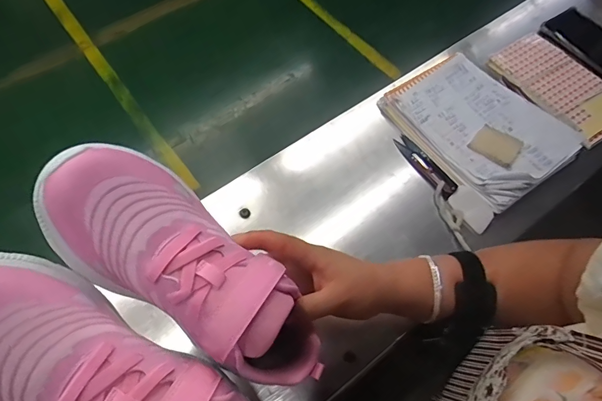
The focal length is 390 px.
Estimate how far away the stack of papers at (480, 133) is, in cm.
52.2
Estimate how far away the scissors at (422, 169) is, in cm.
49.9
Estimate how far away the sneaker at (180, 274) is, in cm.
28.4
